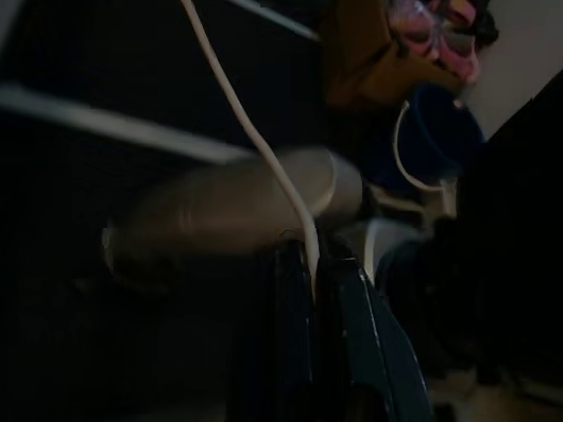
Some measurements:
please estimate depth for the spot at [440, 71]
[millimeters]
1206mm

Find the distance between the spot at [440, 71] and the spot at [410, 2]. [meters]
0.216m

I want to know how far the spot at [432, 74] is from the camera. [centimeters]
121.6cm

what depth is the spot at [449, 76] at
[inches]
48.2in

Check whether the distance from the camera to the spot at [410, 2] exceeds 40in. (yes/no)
yes

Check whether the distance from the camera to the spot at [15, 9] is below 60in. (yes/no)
yes

